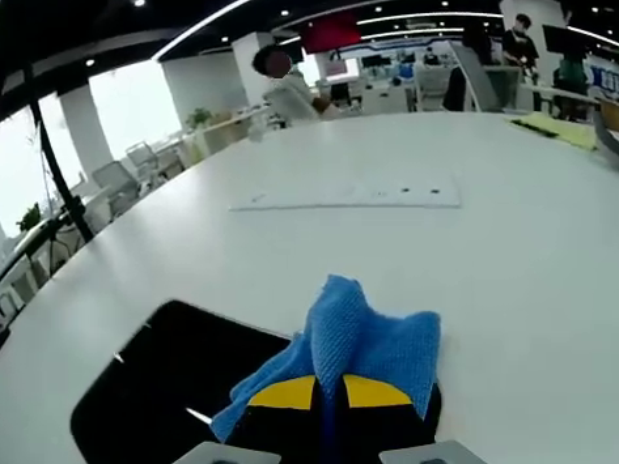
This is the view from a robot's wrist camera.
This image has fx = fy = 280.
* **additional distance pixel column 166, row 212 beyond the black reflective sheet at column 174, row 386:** 34.0 cm
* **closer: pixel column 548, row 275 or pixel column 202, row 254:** pixel column 548, row 275
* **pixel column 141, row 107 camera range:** 389.1 cm
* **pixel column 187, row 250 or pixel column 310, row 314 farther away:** pixel column 187, row 250
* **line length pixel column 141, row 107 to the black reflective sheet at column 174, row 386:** 528.6 cm
